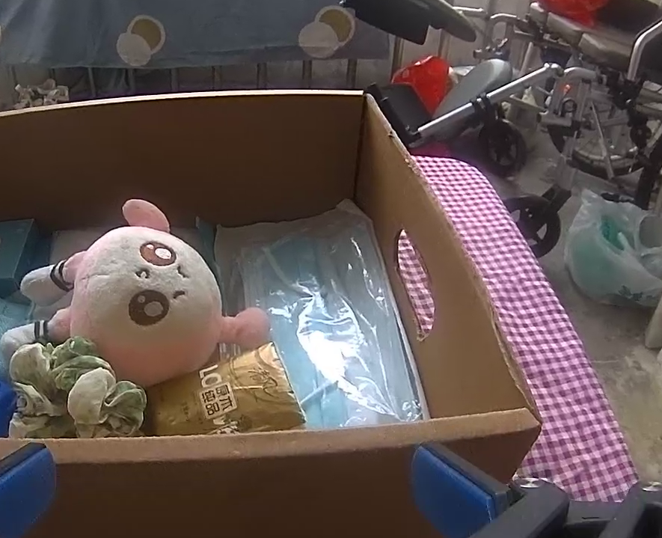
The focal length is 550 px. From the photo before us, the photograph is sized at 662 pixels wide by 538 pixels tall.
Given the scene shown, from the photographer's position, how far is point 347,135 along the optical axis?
39.9 cm

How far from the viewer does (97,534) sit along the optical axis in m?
0.185

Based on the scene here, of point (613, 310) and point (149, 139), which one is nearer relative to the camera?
point (149, 139)

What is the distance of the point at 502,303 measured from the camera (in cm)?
41.1

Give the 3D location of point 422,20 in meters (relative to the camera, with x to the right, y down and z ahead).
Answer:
(0.219, -0.552, 1.158)

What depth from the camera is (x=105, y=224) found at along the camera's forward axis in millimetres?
401

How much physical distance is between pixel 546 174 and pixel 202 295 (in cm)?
139.8

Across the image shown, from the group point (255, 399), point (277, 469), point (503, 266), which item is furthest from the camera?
point (503, 266)

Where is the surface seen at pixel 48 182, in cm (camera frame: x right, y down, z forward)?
(-20.4, -6.7, 37.2)

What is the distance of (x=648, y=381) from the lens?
38.61 inches

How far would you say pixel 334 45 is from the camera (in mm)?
1630

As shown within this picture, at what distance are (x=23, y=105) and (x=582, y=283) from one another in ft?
5.368

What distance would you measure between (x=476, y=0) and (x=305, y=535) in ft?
5.734

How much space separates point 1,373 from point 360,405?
0.203m

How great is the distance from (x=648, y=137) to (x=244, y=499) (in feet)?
3.801

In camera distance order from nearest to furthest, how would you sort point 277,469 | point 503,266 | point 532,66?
point 277,469 → point 503,266 → point 532,66

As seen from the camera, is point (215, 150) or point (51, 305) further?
point (215, 150)

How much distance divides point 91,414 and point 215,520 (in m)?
0.088

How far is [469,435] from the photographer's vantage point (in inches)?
6.97

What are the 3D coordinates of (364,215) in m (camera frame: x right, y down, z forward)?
(0.025, -0.038, 0.404)

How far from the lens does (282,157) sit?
399 millimetres

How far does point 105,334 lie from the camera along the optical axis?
0.262 meters

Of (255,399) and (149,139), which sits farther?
(149,139)
